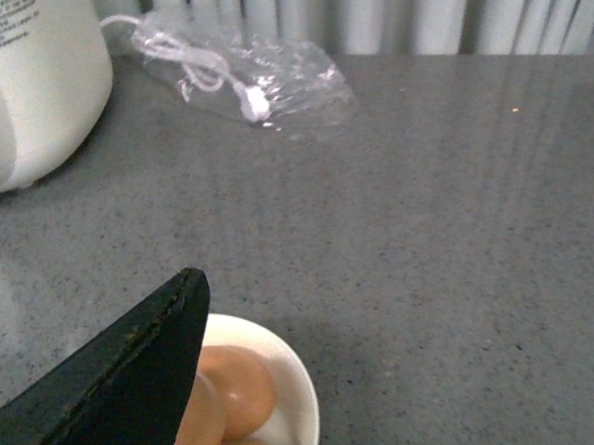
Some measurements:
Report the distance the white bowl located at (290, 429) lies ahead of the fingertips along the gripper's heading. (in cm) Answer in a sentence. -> Counting only the direction the gripper points, the white bowl located at (290, 429) is ahead of the jaw tips by 7.2 cm.
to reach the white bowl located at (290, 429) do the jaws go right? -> No
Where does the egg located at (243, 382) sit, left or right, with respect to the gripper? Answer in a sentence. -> Measured against the claw, the egg located at (243, 382) lies left.
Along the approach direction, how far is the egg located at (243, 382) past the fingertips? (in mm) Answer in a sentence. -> Along the tool axis, the egg located at (243, 382) sits beyond the tool tip by 86 mm.
